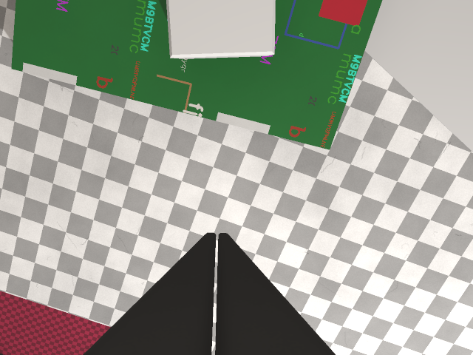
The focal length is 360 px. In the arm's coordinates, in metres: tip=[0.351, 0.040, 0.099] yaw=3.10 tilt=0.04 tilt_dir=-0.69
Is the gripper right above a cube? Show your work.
Cube: at (221, 28)
Spot straight below the gripper: (226, 149)
Gap right in the picture ≈ -0.003 m
Gap up in the picture ≈ 0.072 m
Picture right, in the arm's axes = (cos(yaw), sin(yaw)) = (cos(3.10), sin(3.10)) = (-0.999, 0.042)
Picture up, in the arm's axes = (-sin(yaw), cos(yaw)) = (-0.042, -0.999)
Move = gap right × picture right + gap up × picture up = -0.003 × (-0.999, 0.042) + 0.072 × (-0.042, -0.999) = (0.000, -0.072) m
New position = tip + move = (0.351, 0.040) + (0.000, -0.072) = (0.351, -0.032) m
Distance to move = √(0.000² + (-0.072)²) = 0.072 m
Lined up (within 0.02 m)? 0.072 ≥ 0.02, so no
